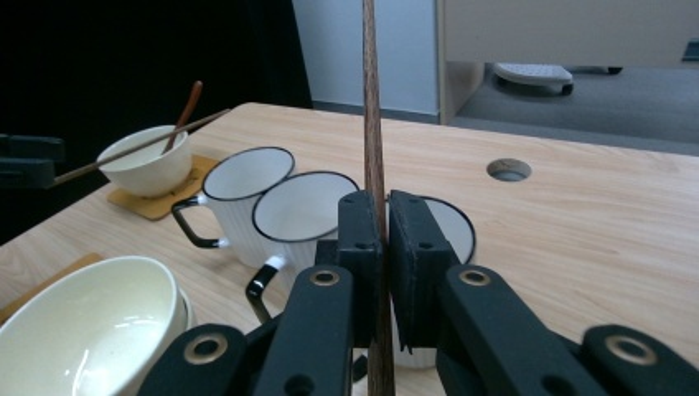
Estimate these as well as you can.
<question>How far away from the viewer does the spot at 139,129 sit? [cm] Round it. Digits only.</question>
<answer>121</answer>
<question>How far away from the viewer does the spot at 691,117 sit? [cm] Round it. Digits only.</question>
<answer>144</answer>
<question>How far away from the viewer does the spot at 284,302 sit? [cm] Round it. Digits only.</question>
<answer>33</answer>
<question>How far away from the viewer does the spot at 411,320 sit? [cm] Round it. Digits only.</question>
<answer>8</answer>
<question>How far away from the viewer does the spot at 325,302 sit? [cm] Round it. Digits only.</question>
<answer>6</answer>
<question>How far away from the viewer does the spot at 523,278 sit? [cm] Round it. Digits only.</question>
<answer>31</answer>
